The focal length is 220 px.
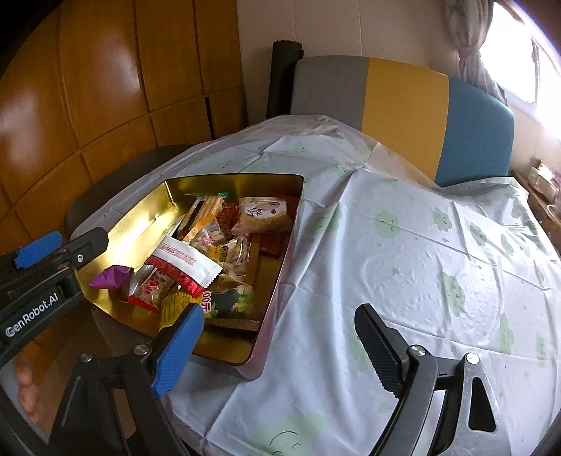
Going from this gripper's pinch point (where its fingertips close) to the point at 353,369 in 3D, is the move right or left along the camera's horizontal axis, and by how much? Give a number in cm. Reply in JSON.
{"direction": "right", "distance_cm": 6.7}

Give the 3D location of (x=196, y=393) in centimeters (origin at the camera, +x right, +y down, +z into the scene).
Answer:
(-7.5, 13.5, 15.2)

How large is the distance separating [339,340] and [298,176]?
229 mm

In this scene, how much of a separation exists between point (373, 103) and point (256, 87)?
0.851 meters

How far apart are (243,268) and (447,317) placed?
0.253m

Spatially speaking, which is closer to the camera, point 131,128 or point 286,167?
point 286,167

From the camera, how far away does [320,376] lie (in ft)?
0.530

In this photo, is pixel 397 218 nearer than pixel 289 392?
No

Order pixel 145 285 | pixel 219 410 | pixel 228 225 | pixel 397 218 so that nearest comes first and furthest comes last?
pixel 219 410
pixel 145 285
pixel 228 225
pixel 397 218

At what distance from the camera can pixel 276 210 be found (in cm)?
25.8

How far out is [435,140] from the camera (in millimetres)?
638

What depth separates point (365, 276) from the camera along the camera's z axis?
238 millimetres

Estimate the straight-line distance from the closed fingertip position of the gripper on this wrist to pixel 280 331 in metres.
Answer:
0.080

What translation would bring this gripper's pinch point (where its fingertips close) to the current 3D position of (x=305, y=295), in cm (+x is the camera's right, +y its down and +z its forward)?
(2.7, 1.7, 9.4)

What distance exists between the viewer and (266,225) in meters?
0.248

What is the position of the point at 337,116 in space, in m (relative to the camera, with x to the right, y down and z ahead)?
(0.268, -0.586, 0.834)

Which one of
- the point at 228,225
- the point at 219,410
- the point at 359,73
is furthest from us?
the point at 359,73

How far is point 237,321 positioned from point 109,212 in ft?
1.513

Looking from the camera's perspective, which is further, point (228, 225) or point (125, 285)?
point (228, 225)

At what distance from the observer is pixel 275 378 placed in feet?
0.531

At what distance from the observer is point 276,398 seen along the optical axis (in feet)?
0.489

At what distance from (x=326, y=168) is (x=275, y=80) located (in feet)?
2.885

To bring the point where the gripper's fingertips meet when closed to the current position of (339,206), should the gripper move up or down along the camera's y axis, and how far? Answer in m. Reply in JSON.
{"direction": "up", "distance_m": 0.096}

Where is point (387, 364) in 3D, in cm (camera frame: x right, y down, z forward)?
(4.4, 4.8, 6.8)

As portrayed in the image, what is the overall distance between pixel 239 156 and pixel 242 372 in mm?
500

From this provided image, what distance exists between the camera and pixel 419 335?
0.179 m

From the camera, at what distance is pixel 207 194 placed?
0.372 meters
